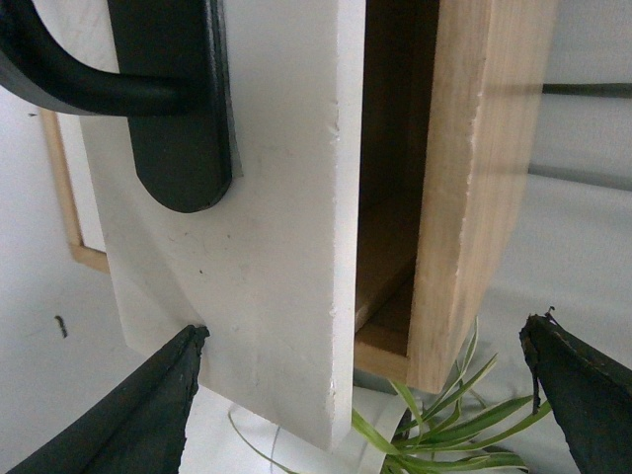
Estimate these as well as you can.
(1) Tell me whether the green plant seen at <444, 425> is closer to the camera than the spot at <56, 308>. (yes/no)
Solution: no
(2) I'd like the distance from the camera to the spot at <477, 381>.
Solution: About 0.432 meters from the camera.
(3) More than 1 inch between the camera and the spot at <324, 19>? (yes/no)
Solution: yes
